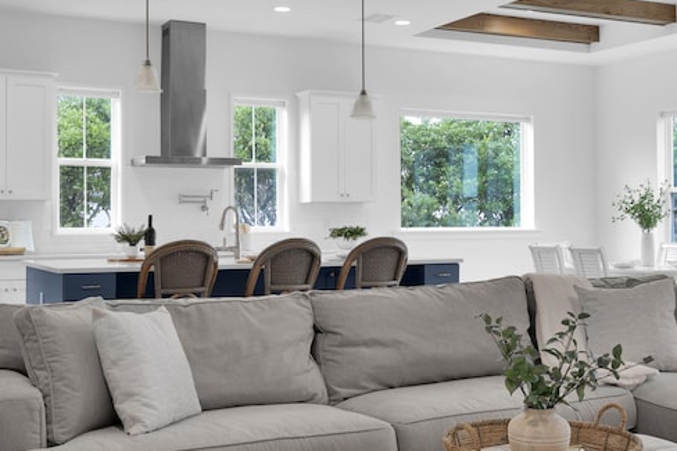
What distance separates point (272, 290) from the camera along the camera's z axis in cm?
580

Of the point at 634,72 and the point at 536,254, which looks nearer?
the point at 536,254

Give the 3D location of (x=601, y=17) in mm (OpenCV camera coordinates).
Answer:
(2266, -1794, 8299)

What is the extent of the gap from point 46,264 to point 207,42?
3.30 metres

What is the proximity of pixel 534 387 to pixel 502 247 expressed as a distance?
25.2 feet

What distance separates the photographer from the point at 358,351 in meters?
3.63

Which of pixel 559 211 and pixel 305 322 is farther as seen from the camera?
pixel 559 211

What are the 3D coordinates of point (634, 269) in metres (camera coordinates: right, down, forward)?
(2.07, 0.31, 6.71)

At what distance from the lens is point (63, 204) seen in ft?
27.0

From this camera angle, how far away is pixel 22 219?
7.99 m

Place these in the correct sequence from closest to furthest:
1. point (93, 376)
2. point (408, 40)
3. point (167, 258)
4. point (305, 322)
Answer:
point (93, 376) → point (305, 322) → point (167, 258) → point (408, 40)

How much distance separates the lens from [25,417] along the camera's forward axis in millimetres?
2790

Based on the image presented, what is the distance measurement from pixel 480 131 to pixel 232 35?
9.42 feet

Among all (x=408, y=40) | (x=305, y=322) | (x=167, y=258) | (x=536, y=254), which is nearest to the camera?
(x=305, y=322)

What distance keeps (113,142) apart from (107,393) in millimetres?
5595

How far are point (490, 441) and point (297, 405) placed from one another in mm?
884

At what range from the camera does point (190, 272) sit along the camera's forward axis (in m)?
5.54

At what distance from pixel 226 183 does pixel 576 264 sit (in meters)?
3.24

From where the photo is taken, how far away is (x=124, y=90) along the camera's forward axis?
8.29 meters

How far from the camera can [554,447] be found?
2400 millimetres

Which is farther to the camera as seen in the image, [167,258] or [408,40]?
[408,40]

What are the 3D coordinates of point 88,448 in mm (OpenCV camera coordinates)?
(-703, 627, 2746)

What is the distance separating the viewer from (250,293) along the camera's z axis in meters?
5.55
